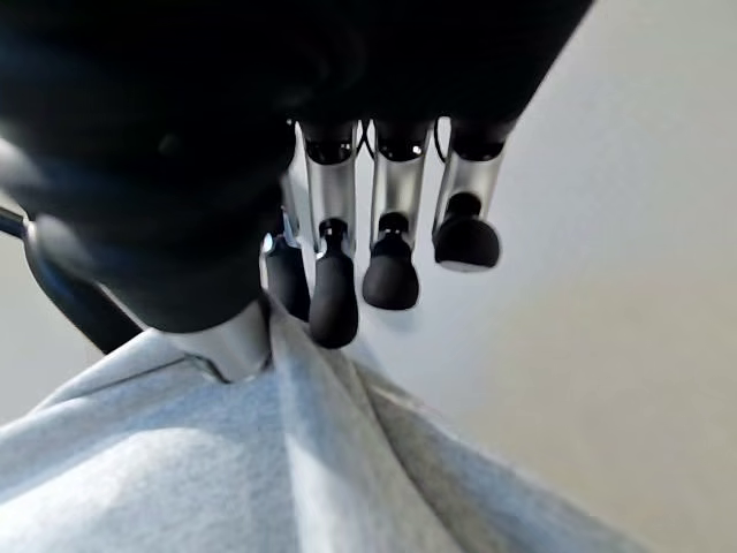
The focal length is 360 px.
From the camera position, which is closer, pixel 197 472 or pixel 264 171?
pixel 264 171

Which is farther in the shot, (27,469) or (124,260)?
(27,469)

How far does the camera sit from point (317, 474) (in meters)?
0.086

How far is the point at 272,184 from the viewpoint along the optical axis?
0.209 ft

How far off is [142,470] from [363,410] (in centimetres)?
6.2

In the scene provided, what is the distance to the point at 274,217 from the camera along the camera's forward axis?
7.1 centimetres

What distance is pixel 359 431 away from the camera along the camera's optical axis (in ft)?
0.304

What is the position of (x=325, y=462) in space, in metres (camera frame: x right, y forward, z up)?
(-0.006, 0.086, -0.040)

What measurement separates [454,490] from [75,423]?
0.356 feet

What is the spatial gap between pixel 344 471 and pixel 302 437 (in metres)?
0.014

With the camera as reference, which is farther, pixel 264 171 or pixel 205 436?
pixel 205 436

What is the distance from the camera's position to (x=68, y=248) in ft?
0.204

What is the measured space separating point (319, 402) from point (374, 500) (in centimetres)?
2.6

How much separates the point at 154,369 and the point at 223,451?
1.31 inches

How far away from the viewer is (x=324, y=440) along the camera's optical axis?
89 mm

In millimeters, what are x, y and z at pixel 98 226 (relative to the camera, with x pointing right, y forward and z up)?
(-41, 59, 11)

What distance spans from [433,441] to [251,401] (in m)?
0.053

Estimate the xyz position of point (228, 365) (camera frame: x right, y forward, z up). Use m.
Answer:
(-0.034, 0.101, -0.020)

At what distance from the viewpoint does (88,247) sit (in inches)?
2.44

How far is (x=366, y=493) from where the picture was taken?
82 mm

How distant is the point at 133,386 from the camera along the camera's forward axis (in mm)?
110
